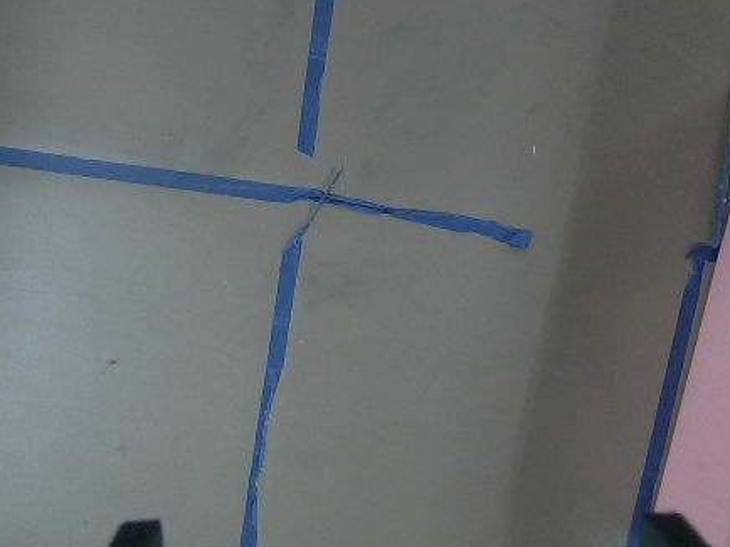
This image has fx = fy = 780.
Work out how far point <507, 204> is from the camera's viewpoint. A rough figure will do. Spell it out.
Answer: forty-five centimetres
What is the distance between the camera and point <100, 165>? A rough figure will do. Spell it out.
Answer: forty-two centimetres
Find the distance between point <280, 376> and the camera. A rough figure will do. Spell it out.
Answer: forty-five centimetres
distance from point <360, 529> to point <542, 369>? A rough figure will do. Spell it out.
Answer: fifteen centimetres
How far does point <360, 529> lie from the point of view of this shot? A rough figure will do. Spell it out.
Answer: forty-eight centimetres
